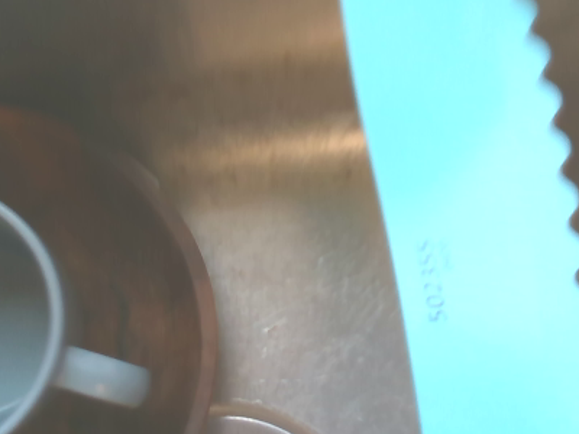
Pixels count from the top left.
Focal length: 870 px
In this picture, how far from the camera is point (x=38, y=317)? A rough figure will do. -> approx. 344mm
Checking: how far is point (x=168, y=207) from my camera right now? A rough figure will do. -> approx. 320mm
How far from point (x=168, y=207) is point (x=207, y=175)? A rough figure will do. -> approx. 55mm
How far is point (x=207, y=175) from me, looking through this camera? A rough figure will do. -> approx. 372mm
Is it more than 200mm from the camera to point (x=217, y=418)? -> yes
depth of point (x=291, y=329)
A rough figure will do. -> approx. 361mm
